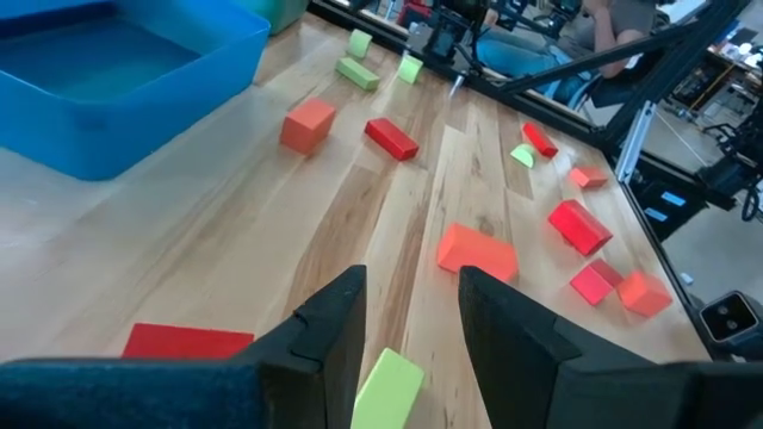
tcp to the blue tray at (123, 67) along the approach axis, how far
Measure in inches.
12in
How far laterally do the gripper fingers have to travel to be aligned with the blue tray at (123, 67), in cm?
left: 26cm
